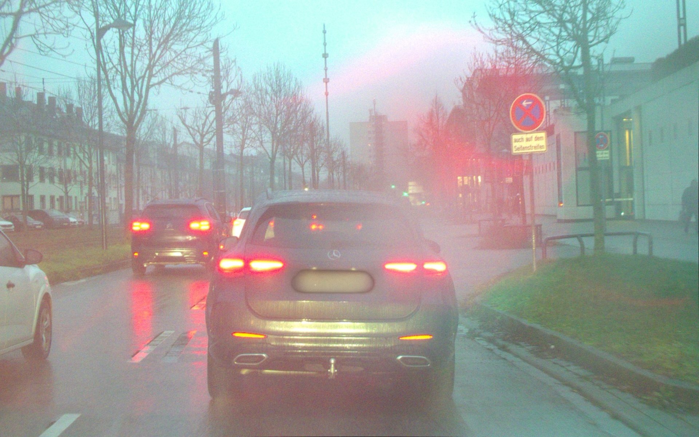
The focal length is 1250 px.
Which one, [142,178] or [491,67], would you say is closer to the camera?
[491,67]

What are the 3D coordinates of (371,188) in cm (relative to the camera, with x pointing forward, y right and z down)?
(848, 16, -18)

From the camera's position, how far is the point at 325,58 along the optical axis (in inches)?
329

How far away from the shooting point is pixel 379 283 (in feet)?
27.6

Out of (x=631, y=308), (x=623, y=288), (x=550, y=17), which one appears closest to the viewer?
(x=631, y=308)

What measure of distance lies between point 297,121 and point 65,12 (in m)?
19.1

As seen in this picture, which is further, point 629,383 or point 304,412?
point 629,383

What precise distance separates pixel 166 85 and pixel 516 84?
784 inches

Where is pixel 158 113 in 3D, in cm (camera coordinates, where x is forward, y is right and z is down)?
(3716, -561, -298)

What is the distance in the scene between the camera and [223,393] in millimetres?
8347

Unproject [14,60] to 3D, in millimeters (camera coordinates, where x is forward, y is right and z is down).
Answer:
(25094, -6690, -3060)

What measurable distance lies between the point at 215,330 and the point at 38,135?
5841 cm

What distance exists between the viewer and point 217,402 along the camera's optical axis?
8.26m

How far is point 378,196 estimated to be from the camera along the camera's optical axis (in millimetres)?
8415

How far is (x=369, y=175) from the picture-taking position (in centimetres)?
841

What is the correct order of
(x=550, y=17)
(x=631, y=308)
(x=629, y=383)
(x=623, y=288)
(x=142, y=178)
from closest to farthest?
(x=629, y=383)
(x=631, y=308)
(x=623, y=288)
(x=550, y=17)
(x=142, y=178)

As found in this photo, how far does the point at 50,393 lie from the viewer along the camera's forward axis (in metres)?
9.08

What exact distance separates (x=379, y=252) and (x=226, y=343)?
1.19 m

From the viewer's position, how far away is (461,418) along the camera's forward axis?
8.38 m

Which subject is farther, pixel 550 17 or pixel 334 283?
pixel 550 17

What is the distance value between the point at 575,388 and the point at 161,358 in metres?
3.68

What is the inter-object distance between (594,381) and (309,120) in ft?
11.7

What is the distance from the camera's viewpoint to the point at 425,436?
8260mm
